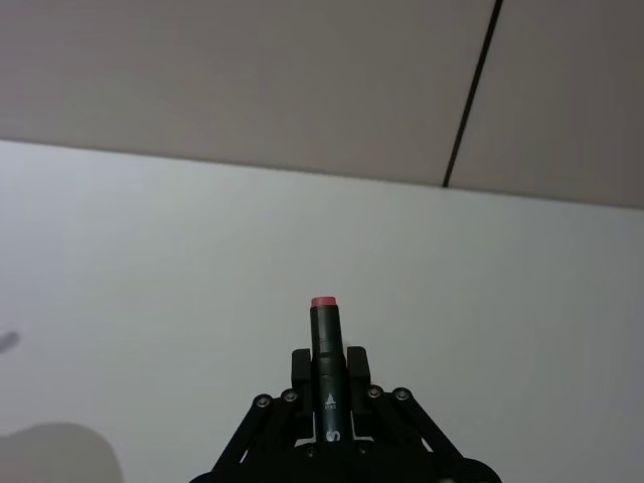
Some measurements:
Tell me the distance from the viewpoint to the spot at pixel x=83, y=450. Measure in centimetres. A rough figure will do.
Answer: about 21 centimetres
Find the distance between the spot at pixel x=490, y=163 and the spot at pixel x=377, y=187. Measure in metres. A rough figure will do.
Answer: about 0.09 metres
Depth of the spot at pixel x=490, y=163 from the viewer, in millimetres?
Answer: about 300 millimetres
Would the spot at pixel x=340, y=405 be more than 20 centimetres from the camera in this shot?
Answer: no
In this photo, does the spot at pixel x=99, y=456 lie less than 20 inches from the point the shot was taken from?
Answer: yes
